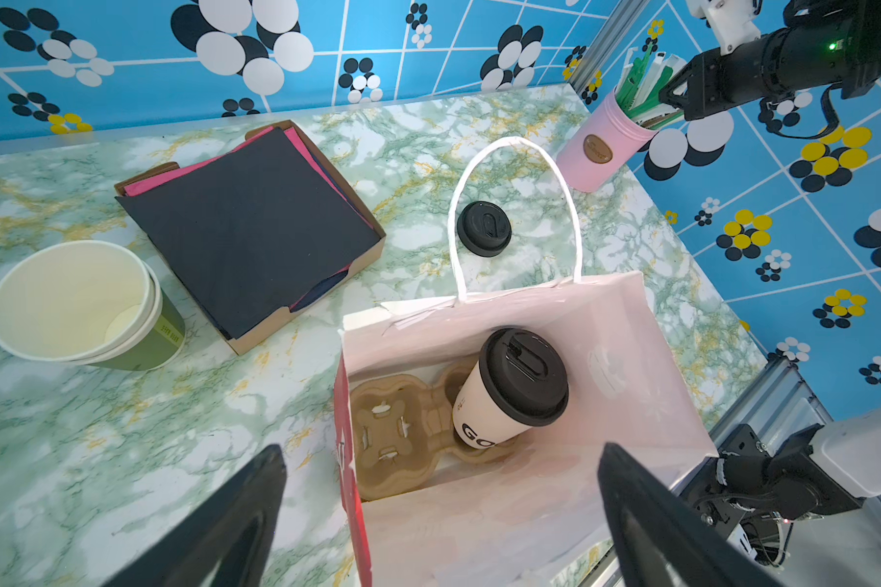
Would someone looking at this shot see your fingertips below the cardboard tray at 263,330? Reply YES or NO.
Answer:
YES
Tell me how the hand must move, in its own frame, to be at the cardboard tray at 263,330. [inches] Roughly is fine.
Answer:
Left 7 inches, down 4 inches, forward 9 inches
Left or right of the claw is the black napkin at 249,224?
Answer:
Left
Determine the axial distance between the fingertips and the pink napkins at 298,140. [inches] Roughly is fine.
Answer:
15 inches
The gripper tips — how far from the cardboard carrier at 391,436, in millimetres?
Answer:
254 millimetres
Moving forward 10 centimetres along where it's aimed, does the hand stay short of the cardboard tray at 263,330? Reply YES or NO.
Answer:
YES
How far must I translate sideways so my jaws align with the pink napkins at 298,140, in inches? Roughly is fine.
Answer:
Left 7 inches
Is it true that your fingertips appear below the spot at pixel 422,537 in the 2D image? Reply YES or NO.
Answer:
NO
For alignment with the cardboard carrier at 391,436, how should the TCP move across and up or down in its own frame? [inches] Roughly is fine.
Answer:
Left 2 inches, down 8 inches
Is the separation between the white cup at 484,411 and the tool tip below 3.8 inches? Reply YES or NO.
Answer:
NO
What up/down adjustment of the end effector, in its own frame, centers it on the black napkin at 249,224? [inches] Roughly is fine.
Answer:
Down 1 inch
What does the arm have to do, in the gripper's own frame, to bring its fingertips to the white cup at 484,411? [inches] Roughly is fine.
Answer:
Right 2 inches, down 5 inches, forward 5 inches
